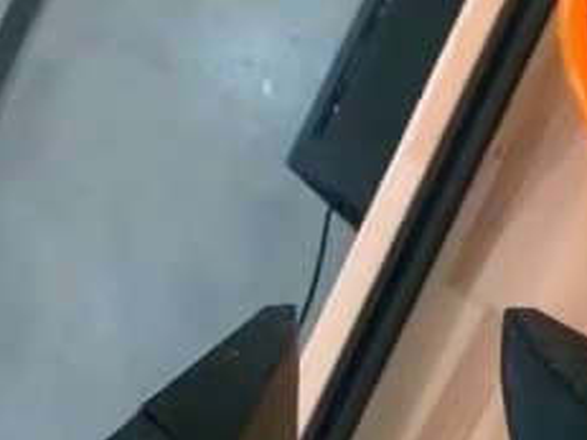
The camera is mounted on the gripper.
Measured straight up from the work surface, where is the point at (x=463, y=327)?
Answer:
It's 0 mm up.
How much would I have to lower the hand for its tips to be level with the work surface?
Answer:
The tips are 300 mm up.
